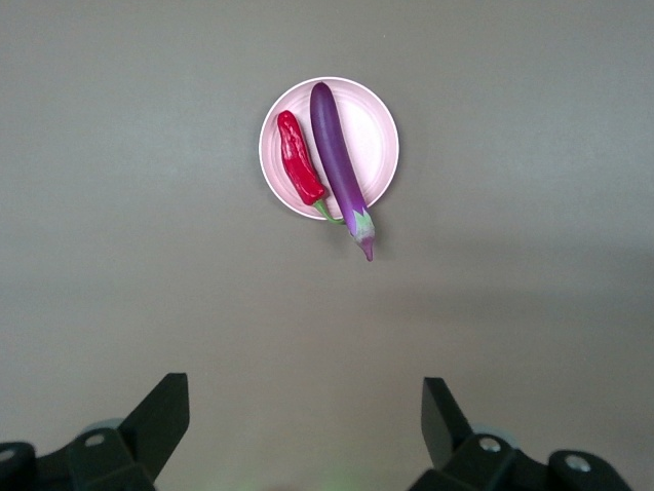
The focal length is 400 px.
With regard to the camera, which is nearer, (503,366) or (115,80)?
(115,80)

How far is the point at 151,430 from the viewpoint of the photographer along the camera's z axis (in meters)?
0.120

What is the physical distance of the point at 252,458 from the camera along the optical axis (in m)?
0.671

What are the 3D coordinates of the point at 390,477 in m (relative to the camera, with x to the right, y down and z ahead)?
(0.108, 0.394, 0.667)

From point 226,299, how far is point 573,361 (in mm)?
562

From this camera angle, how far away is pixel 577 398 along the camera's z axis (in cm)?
63.4

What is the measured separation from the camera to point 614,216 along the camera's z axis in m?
0.590

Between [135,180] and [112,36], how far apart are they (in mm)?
207

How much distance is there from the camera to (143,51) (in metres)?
0.581

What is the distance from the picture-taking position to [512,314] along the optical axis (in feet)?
2.027

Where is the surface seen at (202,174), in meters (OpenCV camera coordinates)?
(-0.188, -0.108, 0.604)

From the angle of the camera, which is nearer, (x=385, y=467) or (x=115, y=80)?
(x=115, y=80)

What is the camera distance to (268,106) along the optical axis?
587 mm

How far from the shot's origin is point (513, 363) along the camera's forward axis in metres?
0.630

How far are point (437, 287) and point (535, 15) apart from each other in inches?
16.16

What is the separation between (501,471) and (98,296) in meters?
0.682

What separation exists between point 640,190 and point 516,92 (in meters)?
0.237

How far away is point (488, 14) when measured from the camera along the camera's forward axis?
0.558m

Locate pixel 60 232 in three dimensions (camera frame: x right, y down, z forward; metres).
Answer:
(-0.420, -0.020, 0.625)

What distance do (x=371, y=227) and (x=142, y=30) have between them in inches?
17.21

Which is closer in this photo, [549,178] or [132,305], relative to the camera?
[549,178]
